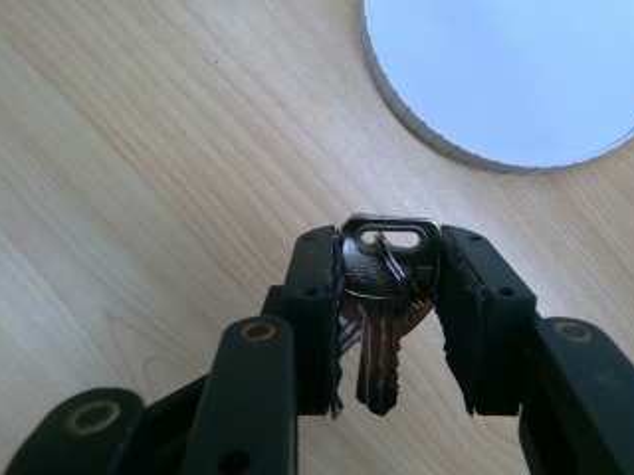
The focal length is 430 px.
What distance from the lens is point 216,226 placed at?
217 millimetres

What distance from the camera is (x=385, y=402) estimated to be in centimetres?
9.1

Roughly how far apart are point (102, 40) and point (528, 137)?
21.8 cm

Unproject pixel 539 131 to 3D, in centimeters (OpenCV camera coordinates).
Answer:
(10.9, -5.2, 20.2)

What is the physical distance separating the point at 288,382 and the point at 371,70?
0.194 m

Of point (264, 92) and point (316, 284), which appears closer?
point (316, 284)

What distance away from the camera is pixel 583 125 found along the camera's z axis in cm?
20.3

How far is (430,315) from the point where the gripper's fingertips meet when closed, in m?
0.112

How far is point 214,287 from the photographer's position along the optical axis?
21.6 centimetres

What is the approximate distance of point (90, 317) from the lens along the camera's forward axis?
216 mm

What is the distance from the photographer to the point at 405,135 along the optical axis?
0.217 meters

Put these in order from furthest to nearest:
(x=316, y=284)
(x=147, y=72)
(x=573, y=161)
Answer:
1. (x=147, y=72)
2. (x=573, y=161)
3. (x=316, y=284)

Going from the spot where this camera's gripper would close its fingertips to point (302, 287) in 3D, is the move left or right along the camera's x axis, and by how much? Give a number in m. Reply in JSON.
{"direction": "left", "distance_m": 0.021}

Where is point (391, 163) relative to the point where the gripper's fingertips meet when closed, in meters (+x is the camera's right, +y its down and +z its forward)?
(0.020, -0.046, 0.105)

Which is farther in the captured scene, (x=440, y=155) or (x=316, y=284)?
(x=440, y=155)

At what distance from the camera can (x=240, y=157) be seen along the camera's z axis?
8.62 inches

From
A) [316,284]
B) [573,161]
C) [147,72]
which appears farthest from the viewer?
[147,72]

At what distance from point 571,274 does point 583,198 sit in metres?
0.040

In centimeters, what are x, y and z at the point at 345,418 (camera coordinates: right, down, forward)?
(1.4, 8.9, 21.0)

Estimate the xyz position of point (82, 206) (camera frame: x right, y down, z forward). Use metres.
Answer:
(-0.114, -0.015, 0.220)

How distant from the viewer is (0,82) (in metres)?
0.224

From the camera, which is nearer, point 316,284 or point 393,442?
point 316,284

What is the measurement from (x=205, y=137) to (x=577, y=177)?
0.632 feet

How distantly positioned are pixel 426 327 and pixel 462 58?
13.4cm

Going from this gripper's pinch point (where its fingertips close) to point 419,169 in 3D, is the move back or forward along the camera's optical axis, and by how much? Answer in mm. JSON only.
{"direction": "forward", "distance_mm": 105}

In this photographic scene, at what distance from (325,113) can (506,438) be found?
18.7 centimetres

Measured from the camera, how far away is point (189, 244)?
21.7 cm
